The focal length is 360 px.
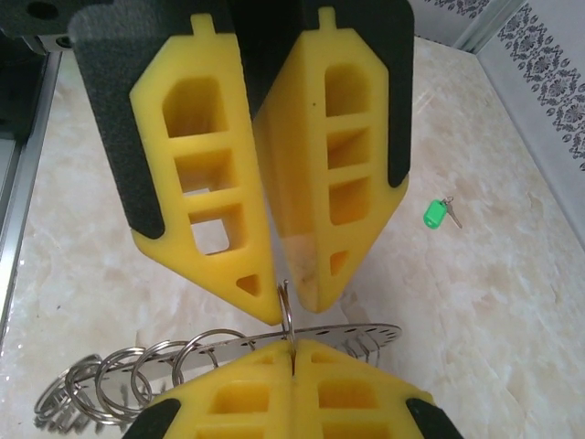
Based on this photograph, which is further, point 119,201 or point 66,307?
point 119,201

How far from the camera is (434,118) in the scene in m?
0.56

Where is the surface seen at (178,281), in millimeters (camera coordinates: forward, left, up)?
(298, 95, -48)

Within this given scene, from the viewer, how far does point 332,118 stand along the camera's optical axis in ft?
0.25

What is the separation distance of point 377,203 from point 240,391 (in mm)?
52

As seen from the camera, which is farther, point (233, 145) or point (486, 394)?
point (486, 394)

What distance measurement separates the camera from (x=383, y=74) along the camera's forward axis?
0.08 meters

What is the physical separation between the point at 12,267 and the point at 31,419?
105 millimetres

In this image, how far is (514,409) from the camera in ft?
1.18

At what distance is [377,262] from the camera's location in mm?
384

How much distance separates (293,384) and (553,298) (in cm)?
52.3

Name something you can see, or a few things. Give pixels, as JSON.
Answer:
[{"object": "keyring", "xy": [287, 311]}]

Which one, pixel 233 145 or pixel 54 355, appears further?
pixel 54 355

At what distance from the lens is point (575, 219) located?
0.58 metres

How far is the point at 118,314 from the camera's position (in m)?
0.27

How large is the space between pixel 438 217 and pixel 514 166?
238 millimetres

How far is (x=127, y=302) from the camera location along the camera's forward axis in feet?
0.91

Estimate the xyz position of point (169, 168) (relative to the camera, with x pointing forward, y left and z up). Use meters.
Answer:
(0.067, 0.023, 0.010)
